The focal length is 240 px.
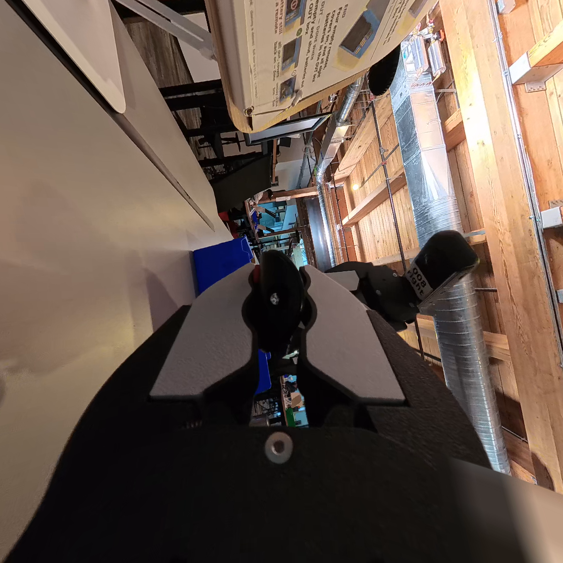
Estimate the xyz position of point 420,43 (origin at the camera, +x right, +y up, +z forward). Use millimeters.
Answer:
(1307, 2231, 2214)

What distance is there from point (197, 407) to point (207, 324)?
0.030m

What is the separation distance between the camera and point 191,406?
0.061m

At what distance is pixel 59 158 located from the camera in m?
0.164

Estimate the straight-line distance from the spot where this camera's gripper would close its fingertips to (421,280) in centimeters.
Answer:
19.0

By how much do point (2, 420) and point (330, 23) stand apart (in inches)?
15.23

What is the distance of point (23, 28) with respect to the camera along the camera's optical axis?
0.152 metres

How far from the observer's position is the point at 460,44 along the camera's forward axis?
2.097m

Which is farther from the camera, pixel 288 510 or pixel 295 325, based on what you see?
pixel 295 325

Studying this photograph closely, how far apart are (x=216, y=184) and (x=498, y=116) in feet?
8.079

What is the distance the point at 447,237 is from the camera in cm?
21.7

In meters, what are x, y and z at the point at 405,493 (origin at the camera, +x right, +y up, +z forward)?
(0.023, -0.039, 0.043)

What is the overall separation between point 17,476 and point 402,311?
11.92 inches

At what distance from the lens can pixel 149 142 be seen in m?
0.328

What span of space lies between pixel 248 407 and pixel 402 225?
4.926 meters

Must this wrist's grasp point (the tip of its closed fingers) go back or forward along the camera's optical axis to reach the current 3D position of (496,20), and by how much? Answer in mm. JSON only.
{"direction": "forward", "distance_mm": 1820}

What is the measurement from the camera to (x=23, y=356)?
0.119 m

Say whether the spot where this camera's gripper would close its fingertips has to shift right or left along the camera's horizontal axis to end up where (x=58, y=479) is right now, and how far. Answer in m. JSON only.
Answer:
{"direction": "left", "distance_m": 0.043}

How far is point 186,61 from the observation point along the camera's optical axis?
4423 millimetres

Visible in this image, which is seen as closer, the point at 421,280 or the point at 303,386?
the point at 303,386

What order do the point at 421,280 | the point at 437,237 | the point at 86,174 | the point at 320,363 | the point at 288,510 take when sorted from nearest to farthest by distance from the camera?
the point at 288,510, the point at 320,363, the point at 86,174, the point at 437,237, the point at 421,280

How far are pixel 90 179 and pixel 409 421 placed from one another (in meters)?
0.259

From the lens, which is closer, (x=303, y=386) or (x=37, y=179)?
(x=303, y=386)

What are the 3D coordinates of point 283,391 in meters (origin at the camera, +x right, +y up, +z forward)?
(0.051, -2.262, 4.865)

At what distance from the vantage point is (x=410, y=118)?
249.3cm

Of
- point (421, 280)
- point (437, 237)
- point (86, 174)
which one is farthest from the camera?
point (421, 280)

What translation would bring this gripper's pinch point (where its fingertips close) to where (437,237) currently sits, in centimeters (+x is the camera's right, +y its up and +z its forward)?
(14.8, 3.3, 7.7)
